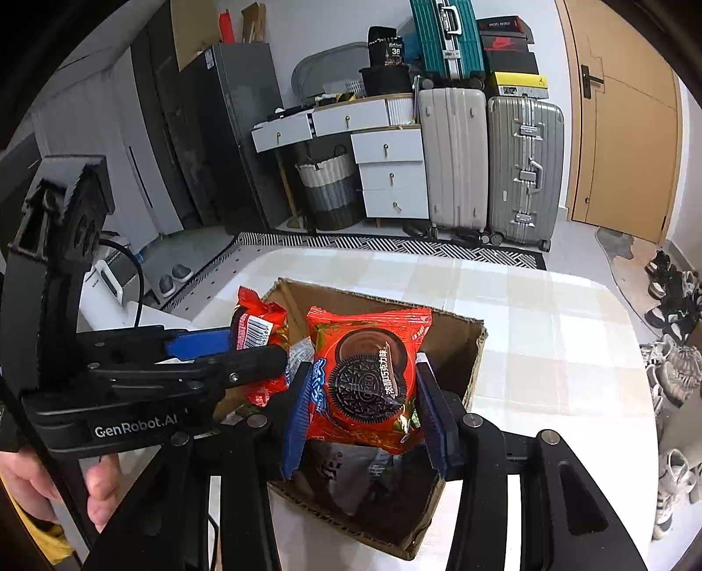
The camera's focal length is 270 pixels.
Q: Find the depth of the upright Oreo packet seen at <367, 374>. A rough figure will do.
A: I'd estimate 4in.
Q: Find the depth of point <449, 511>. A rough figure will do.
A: I'd estimate 7in.
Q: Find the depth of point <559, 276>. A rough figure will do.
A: I'd estimate 14in.
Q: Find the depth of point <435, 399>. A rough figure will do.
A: I'd estimate 3in.
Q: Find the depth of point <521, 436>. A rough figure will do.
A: I'd estimate 3in.
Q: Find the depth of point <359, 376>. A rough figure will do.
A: I'd estimate 4in.
